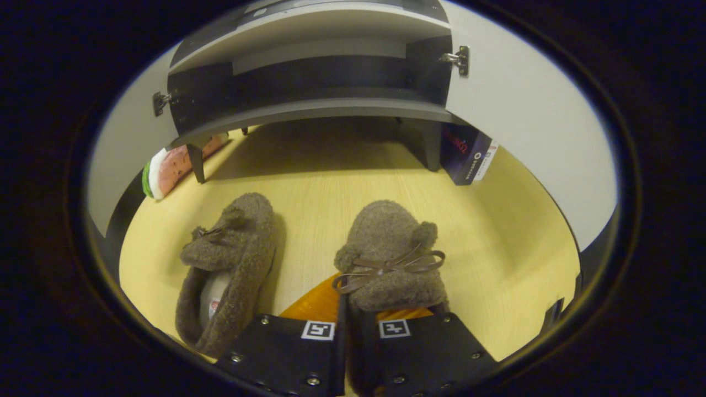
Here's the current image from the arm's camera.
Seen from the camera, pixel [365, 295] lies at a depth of 3.6 inches.
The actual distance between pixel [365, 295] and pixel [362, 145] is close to 13.1 inches.
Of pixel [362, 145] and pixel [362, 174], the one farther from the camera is pixel [362, 145].
